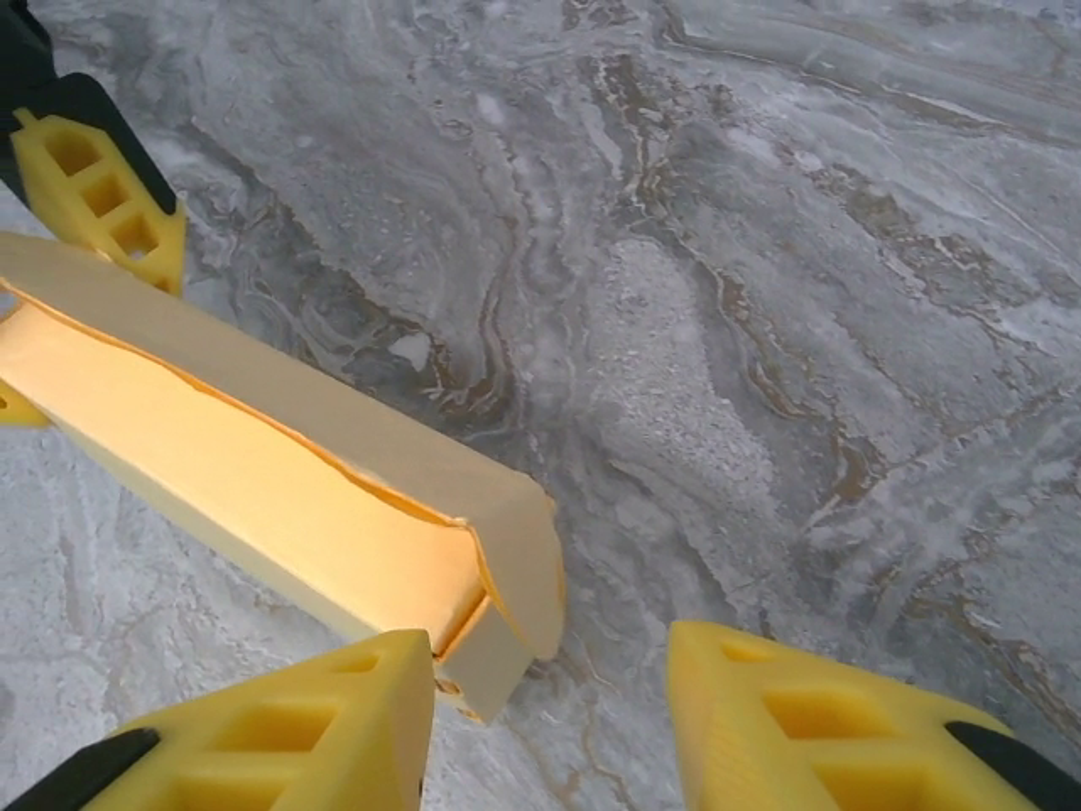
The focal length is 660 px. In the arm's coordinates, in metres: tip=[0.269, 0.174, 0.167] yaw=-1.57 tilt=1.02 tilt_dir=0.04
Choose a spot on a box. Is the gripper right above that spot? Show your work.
Box: pixel (254, 490)
Spot straight below the gripper: (580, 756)
Gap right in the picture: about -0.062 m
Gap up in the picture: about 0.040 m
Picture right, in the arm's axes = (cos(yaw), sin(yaw)) = (cos(-1.57), sin(-1.57)) = (0.001, -1.000)
Picture up, in the arm's axes = (-sin(yaw), cos(yaw)) = (1.000, 0.001)
Move = gap right * picture right + gap up * picture up = -0.062 * (0.001, -1.000) + 0.040 * (1.000, 0.001) = (0.040, 0.062) m
New position = tip + move = (0.269, 0.174) + (0.040, 0.062) = (0.309, 0.236) m
Length of the move = sqrt(0.040^2 + 0.062^2) = 0.074 m
Lined up (within 0.02 m)? 0.074 >= 0.02, so no
